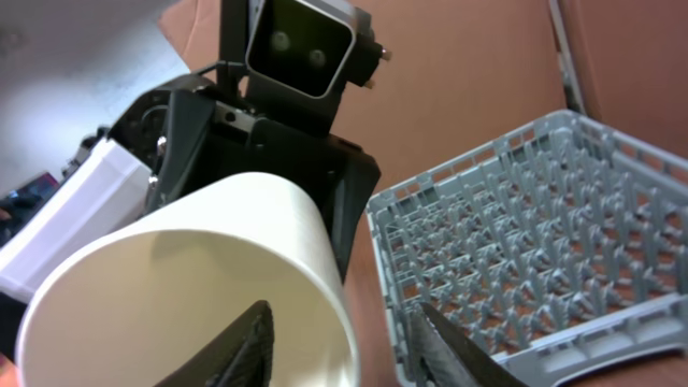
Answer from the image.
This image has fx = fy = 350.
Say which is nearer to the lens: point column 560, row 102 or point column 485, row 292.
point column 485, row 292
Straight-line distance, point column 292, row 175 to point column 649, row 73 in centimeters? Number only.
71.9
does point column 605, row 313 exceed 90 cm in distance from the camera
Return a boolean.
false
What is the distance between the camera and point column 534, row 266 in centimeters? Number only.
57.8
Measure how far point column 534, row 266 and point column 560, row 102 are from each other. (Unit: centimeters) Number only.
45.6
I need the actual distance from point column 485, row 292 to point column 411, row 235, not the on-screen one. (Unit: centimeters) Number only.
22.2
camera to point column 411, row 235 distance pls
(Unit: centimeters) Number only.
77.8
